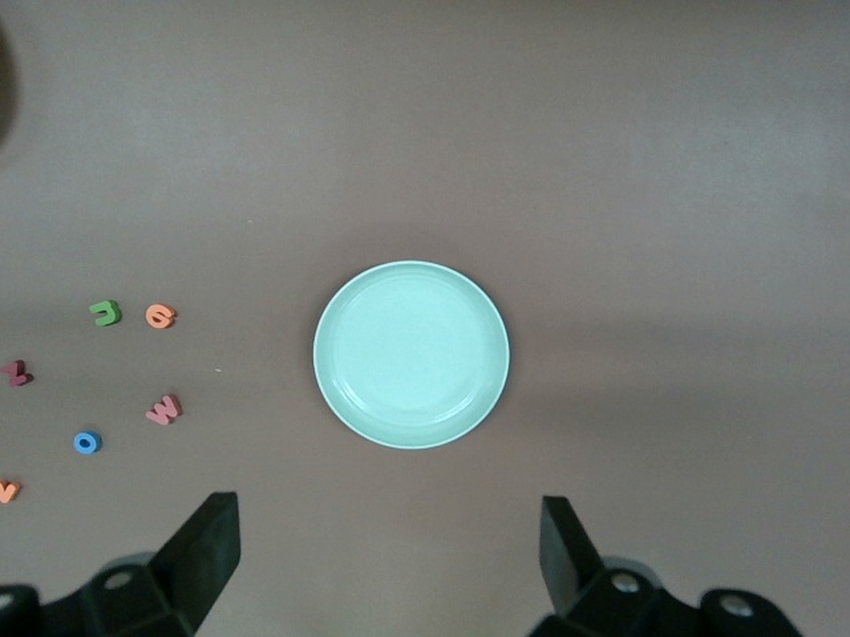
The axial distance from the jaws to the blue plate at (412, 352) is 377 mm.
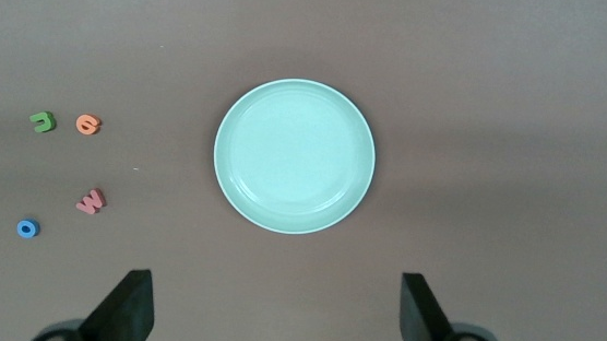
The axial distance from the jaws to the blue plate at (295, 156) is 377 mm.
